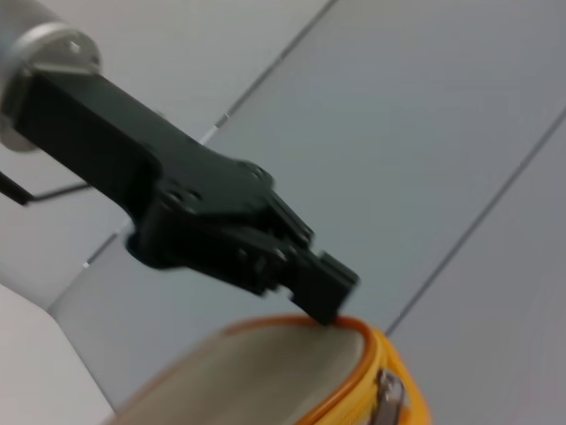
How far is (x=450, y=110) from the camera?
639 mm

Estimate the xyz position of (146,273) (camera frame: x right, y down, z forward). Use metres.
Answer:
(-0.172, 0.077, 0.722)

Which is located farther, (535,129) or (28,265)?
(28,265)

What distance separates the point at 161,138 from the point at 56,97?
3.4 centimetres

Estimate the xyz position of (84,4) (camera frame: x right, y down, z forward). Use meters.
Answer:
(-0.217, -0.228, 0.628)

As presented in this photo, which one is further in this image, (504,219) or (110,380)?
(110,380)

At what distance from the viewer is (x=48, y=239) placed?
0.726 metres

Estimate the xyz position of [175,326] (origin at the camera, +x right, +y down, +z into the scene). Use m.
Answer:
(-0.124, 0.131, 0.656)

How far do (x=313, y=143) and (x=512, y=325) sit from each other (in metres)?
0.327

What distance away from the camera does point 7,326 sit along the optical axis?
600mm

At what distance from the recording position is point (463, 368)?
0.488m

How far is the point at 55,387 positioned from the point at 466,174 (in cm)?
46.4

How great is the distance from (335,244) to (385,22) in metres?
0.334

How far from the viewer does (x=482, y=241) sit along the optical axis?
54.0cm

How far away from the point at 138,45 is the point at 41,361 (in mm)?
373

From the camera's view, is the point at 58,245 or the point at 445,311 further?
the point at 58,245

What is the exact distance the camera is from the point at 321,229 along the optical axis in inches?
24.93

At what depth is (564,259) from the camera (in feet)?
1.632

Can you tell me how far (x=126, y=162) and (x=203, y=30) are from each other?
1.963ft

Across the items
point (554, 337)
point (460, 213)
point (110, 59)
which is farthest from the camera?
point (110, 59)

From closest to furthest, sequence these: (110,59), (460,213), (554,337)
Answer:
(554,337) → (460,213) → (110,59)

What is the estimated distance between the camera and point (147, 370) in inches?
25.20

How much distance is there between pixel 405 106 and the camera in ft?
2.200
